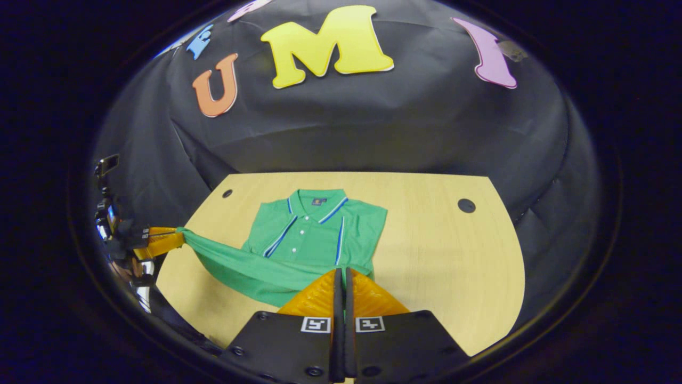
Distance of point (384, 191) from the lens? In centimetres, please. A rough figure will do. Roughly 48 cm from the viewpoint.
What depth would a depth sensor at the camera report for the collar at (318, 201)? In centimetres, please. A rough figure will do. It's about 48 cm away.
Determine whether point (266, 236) is positioned farther from the camera than point (345, 158). Write 1 for yes and 0 for no. 0
Depth estimate for the shirt at (314, 229), please. In centimetres, please. A rough figure will do. Roughly 41 cm from the viewpoint.
distance camera point (476, 181)
In centimetres, please. A rough figure will do. Roughly 44 cm from the viewpoint.
In three-dimensional space, how far apart are point (452, 198) and the shirt at (314, 229)? In centimetres, please. A rough figure will do. Around 39 cm.
Camera distance of point (476, 180)? In centimetres, please. A rough figure will do. About 44 cm from the camera.
